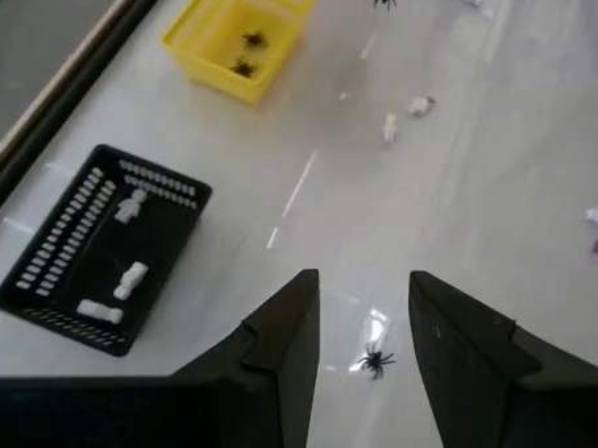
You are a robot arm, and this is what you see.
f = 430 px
Question: How long is the black basket please? I need it in cm. Tell me briefly.
Answer: Looks like 15.5 centimeters.

